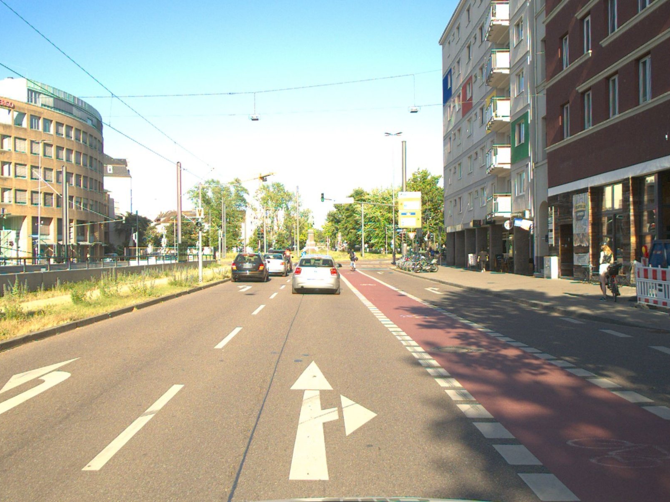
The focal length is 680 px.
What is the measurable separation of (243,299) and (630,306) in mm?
11533

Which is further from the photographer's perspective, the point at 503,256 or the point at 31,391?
the point at 503,256

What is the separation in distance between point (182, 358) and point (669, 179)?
2168 centimetres

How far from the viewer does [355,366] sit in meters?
9.07

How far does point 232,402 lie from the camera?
6.85m

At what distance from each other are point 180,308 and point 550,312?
10.2 m

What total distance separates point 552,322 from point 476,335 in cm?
436

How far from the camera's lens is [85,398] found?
22.6 ft

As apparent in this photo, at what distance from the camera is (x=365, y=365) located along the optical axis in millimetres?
9160

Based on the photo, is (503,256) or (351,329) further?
(503,256)

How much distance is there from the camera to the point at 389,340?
11.8m

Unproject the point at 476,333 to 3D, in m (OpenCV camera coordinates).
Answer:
(2.75, 1.53, 13.16)

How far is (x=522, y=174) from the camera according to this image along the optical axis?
39251 mm

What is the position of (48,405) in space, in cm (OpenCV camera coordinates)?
(-278, 144, 661)

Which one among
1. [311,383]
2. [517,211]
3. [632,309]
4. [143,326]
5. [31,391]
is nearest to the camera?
[31,391]

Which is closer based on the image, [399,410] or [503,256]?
[399,410]

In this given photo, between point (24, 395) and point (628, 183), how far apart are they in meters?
23.5

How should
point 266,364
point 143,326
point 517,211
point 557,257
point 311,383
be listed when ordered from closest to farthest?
1. point 311,383
2. point 266,364
3. point 143,326
4. point 557,257
5. point 517,211

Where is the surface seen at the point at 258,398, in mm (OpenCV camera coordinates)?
(-799, 1470, 7097)

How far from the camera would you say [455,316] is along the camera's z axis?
17.0m

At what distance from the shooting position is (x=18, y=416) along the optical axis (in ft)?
20.0

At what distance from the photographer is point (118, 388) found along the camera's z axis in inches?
292

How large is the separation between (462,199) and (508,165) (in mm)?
12717
